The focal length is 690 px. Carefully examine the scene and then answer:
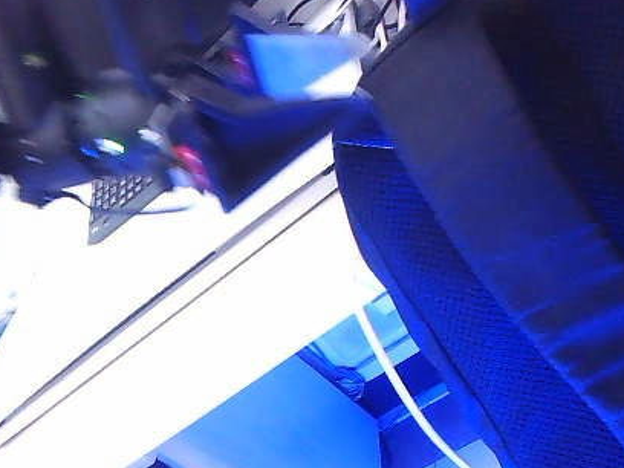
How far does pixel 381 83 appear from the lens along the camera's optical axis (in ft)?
1.119

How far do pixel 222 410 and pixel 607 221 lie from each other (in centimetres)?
85.1

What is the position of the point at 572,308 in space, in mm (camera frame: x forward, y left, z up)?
(324, -123, -35)

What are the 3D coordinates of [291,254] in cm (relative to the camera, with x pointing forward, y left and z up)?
(69.3, 2.1, -2.1)

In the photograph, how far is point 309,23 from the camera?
95.9 cm

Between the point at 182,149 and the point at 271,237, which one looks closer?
the point at 182,149

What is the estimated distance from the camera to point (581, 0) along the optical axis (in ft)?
1.021

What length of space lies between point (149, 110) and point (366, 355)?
1131mm

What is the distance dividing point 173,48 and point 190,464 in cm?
73.1

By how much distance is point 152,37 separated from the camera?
1.143ft

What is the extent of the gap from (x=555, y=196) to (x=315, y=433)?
1015 millimetres

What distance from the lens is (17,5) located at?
0.355 metres

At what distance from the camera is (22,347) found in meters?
0.969

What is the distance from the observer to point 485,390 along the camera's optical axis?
0.390 m

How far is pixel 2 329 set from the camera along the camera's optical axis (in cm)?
122.8

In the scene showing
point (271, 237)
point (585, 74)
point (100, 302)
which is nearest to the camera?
point (585, 74)

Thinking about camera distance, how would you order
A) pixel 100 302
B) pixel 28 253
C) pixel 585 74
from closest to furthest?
1. pixel 585 74
2. pixel 100 302
3. pixel 28 253

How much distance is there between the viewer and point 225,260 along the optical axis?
0.736 meters

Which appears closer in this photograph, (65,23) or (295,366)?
(65,23)

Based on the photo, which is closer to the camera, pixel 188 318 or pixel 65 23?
pixel 65 23

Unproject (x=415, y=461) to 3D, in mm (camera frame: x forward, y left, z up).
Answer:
(1317, -198, -436)

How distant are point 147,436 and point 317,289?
229mm

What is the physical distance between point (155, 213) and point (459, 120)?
66.4 centimetres
